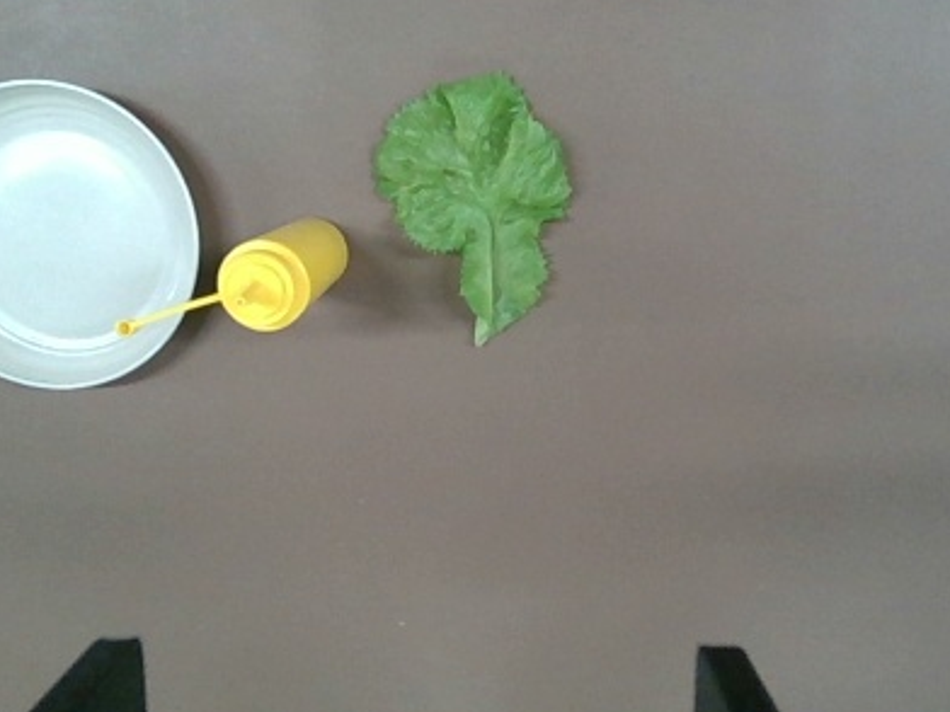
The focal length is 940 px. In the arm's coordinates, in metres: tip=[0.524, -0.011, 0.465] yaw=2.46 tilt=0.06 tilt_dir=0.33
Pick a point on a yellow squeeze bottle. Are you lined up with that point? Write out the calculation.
Yellow squeeze bottle: pixel (279, 272)
Spot straight below the gripper: (489, 302)
Error right in the picture ≈ -0.102 m
Error up in the picture ≈ 0.036 m
Picture right, in the arm's axes = (cos(yaw), sin(yaw)) = (cos(2.46), sin(2.46)) = (-0.777, 0.630)
Picture up, in the arm's axes = (-sin(yaw), cos(yaw)) = (-0.630, -0.777)
Move = error right × picture right + error up × picture up = -0.102 × (-0.777, 0.630) + 0.036 × (-0.630, -0.777) = (0.057, -0.092) m
New position = tip + move = (0.524, -0.011) + (0.057, -0.092) = (0.581, -0.103) m
Length of the move = √(0.057² + (-0.092)²) = 0.108 m
Lined up (within 0.02 m)? 0.108 ≥ 0.02, so no
